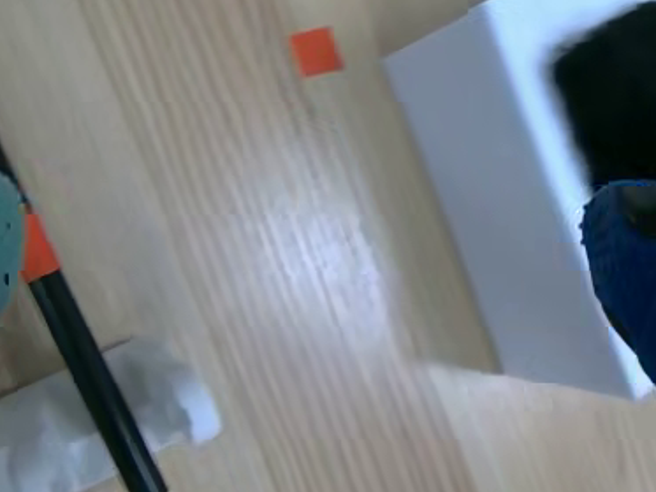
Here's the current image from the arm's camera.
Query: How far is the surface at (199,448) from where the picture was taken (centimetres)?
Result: Approximately 26.9 centimetres.
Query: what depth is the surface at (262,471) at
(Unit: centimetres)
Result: Approximately 27.8 centimetres.
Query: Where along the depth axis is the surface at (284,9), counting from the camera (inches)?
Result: Approximately 11.2 inches.
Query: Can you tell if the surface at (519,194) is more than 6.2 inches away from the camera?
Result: Yes.
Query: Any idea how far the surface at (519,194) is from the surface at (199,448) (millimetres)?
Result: Approximately 154 millimetres.
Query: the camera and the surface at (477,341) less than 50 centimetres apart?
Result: Yes.
